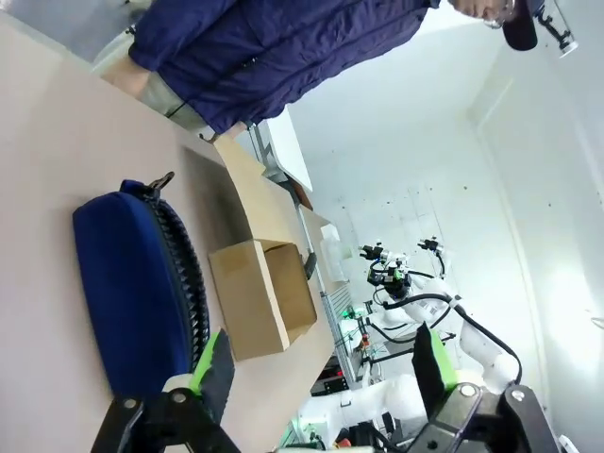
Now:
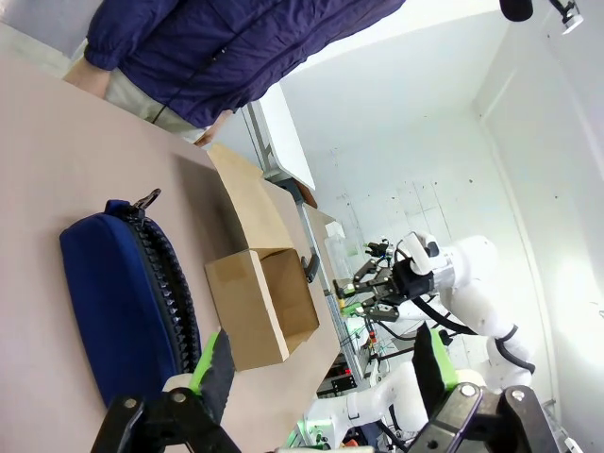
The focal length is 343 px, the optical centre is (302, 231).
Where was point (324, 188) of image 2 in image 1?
[320, 190]
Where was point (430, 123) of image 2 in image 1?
[427, 129]
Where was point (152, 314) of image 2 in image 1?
[165, 290]
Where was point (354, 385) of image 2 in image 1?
[346, 387]
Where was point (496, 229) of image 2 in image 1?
[490, 236]
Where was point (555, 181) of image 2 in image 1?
[549, 189]
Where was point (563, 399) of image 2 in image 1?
[554, 406]
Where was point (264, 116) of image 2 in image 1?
hidden
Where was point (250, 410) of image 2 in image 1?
[250, 399]
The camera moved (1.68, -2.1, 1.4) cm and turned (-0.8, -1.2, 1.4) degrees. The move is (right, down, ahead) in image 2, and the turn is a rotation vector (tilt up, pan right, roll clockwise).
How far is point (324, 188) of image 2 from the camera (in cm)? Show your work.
Match in image 1: (320, 190)
Lens distortion: small
With the camera's turn undone = (320, 190) rotated by (0.8, 1.2, -1.4) degrees = (326, 185)
Disparity in y = 185 - 188 = -3 px, too small to triangulate
Depth ≈ 369.7 cm
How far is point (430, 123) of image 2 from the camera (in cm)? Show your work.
Match in image 1: (427, 129)
Lens distortion: too large to triangulate
Depth ≈ 341.1 cm
